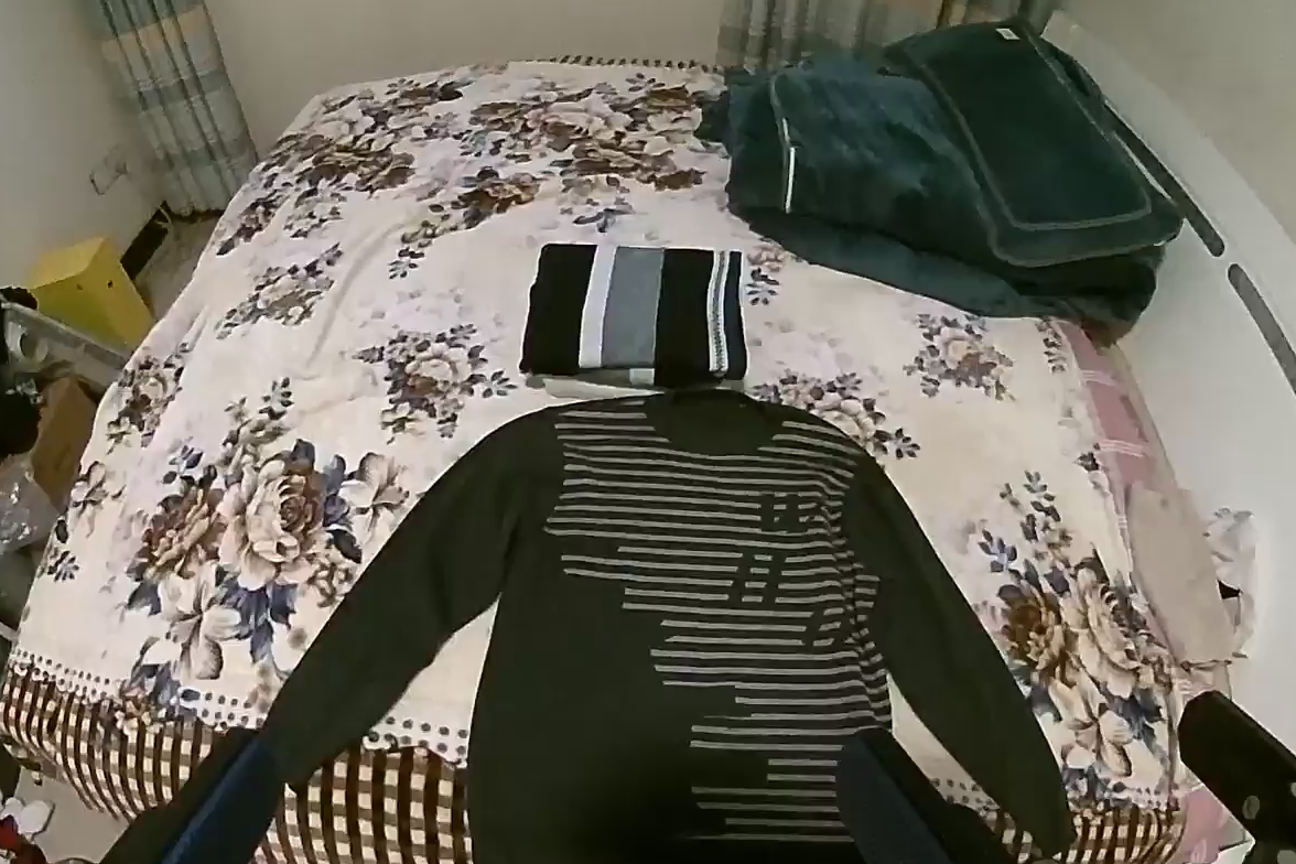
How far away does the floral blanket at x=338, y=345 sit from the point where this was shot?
97.6 centimetres

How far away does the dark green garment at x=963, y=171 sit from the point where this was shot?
88.3 centimetres

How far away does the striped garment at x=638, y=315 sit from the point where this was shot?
85.4 centimetres

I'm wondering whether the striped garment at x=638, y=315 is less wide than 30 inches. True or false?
true

